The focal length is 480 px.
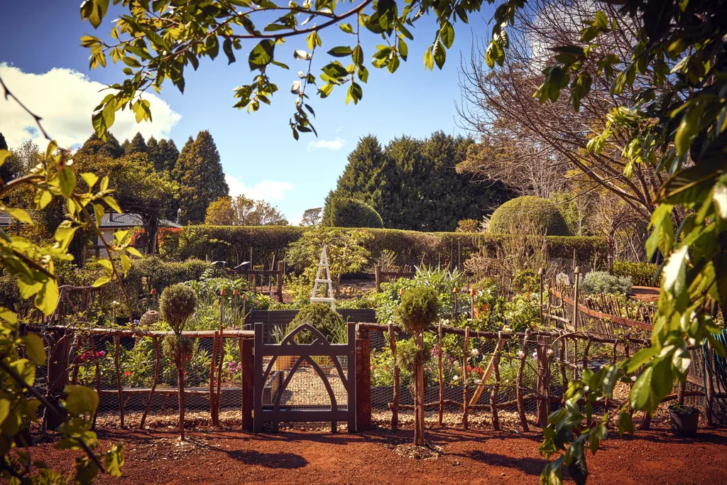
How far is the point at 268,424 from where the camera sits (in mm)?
4512

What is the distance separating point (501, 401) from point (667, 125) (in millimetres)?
4190

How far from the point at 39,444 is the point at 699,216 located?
477cm

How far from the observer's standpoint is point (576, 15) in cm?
536

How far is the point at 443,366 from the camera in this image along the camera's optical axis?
5711 millimetres

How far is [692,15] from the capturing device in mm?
1178

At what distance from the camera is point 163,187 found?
13.5 m

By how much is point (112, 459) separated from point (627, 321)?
18.1 ft

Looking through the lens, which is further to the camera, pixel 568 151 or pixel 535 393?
pixel 568 151

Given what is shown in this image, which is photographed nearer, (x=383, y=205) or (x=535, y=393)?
(x=535, y=393)

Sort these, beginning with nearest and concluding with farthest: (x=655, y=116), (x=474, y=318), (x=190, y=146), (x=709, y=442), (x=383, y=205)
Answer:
(x=655, y=116), (x=709, y=442), (x=474, y=318), (x=383, y=205), (x=190, y=146)

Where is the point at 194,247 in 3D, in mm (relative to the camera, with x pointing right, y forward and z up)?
(-5244, 15000, -154)

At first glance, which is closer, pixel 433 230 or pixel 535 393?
pixel 535 393

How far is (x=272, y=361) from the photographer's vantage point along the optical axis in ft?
14.3

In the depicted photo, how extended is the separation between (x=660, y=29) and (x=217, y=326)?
6.71 m

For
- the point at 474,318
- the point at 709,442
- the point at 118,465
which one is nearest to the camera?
the point at 118,465

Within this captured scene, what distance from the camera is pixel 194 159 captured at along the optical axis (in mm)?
33250

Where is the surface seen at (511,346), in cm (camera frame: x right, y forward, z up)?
(191, 624, -134)

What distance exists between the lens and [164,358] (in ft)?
18.7

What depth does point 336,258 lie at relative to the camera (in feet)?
39.6

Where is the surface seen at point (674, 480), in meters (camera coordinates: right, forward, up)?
(2.09, 3.24, -1.59)

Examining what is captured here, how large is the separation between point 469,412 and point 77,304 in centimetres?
607

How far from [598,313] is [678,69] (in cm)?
531
